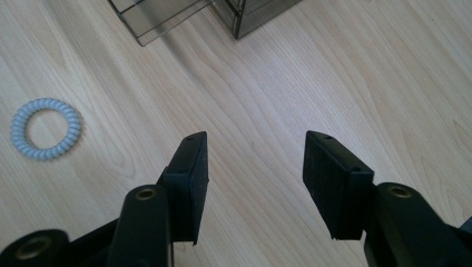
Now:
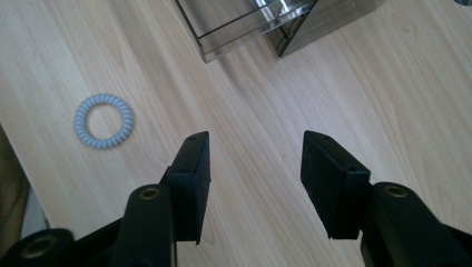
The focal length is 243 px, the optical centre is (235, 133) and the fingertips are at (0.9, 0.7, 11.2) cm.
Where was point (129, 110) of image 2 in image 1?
[75, 113]
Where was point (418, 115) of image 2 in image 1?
[391, 85]
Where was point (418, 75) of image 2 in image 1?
[385, 44]
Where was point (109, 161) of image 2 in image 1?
[57, 173]
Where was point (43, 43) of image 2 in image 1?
out of view
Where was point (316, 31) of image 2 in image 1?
[270, 6]
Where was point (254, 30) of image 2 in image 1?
[196, 3]
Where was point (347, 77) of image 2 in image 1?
[312, 53]
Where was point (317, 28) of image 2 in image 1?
[271, 1]
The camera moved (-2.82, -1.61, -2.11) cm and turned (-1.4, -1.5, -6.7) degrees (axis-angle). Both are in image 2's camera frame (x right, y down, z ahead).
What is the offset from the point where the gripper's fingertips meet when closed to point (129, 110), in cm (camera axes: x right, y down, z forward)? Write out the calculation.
Match in image 1: (75, 113)
Lens distortion: small
Without the rotation = (75, 113) rotated by (1.4, 1.5, 6.7) degrees = (87, 89)
Parallax in x = 87 - 129 = -42 px
Pixels from centre = 87 - 235 = -148 px
Depth = (focal length * move right - pixels from centre * move ahead) / parallax = (243 * (-2.82) - (-148) * (-2.11)) / (-42) = (-685.26 - 312.28) / (-42) = -997.54 / (-42) = 23.8 cm
Right of the camera = (x - centre x) * depth / focal length = (129 - 235) * 23.8 / 243 = -10.4 cm
Down from the camera = (y - centre y) * depth / focal length = (110 - 133) * 23.8 / 243 = -2.3 cm
Offset = (right, down, depth) - fingertips = (-10.4, -2.3, 23.8) - (0.9, 0.7, 11.2) = (-11.3, -3.0, 12.6) cm
Would closing now pinch that exact spot? no
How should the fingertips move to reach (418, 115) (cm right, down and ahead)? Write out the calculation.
Match in image 1: (391, 85)
Lens distortion: small
Without the rotation = (391, 85) rotated by (1.4, 1.5, 6.7) degrees = (406, 97)
Parallax in y = 97 - 115 = -18 px
Pixels from centre = 97 - 133 = -36 px
Depth = (focal length * move down - pixels from centre * move ahead) / parallax = (243 * (-1.61) - (-36) * (-2.11)) / (-18) = (-391.23 - 75.96) / (-18) = -467.19 / (-18) = 26.0 cm
Right of the camera: about 19.8 cm
Down from the camera: about -2.0 cm
Offset = (right, down, depth) - fingertips = (19.8, -2.0, 26.0) - (0.9, 0.7, 11.2) = (18.9, -2.7, 14.8) cm
Would closing now pinch that exact spot? no
